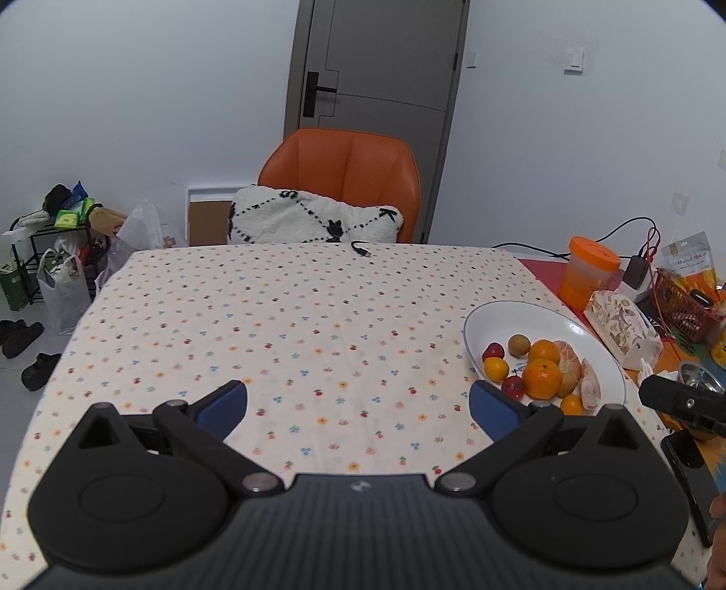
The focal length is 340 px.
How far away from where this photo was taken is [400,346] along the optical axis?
1.187ft

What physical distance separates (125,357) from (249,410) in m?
0.153

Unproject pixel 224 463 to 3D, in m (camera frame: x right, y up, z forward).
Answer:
(-0.030, -0.035, 0.064)

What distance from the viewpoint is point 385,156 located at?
0.902 metres

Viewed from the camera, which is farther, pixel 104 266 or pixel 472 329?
pixel 104 266

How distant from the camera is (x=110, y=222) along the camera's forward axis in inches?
49.81

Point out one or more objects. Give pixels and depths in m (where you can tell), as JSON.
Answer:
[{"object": "brown longan", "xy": [518, 344], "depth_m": 0.348}, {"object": "white oval plate", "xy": [513, 313], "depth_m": 0.392}, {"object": "orange chair", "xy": [345, 182], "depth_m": 0.957}, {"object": "red basket", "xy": [681, 304]}]

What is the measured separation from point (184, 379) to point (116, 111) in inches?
66.48

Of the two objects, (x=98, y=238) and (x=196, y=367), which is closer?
(x=196, y=367)

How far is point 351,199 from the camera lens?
0.962m

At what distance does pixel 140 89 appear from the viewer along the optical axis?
3.685 ft

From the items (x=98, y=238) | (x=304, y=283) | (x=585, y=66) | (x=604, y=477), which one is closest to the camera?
(x=604, y=477)

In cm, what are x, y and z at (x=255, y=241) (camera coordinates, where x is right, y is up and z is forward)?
(-27.4, 16.0, 83.9)

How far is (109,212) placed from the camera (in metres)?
1.266

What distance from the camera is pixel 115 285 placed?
0.380 metres

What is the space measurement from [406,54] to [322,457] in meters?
1.788

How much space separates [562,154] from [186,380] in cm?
124.7

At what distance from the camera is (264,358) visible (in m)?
0.319
